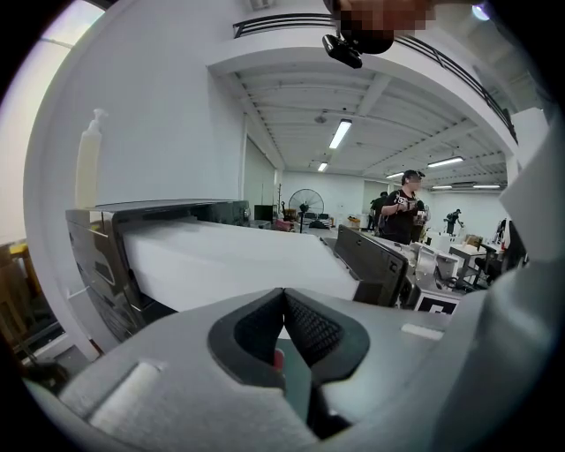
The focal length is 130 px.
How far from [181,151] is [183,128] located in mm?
214

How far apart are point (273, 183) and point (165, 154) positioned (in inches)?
168.14

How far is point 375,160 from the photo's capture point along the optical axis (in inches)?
151.41

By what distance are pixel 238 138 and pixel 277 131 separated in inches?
58.29

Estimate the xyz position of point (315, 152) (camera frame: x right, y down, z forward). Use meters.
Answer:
(1.161, -2.458, 4.097)

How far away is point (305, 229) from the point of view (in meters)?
5.407

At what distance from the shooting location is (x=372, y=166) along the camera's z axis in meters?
4.292

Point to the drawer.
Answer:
(221, 261)

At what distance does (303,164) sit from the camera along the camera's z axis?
460.8cm

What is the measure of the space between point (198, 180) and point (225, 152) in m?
0.678

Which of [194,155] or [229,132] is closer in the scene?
[194,155]

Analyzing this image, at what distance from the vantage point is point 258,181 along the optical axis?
3.488m

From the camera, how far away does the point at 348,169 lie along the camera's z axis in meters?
4.398

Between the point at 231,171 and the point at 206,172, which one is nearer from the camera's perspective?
the point at 206,172

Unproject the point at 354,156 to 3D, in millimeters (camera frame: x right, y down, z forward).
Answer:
(2519, -2351, 3950)

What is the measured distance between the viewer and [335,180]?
488.1 centimetres

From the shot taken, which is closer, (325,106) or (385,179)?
(325,106)

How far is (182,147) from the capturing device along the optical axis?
0.906 m
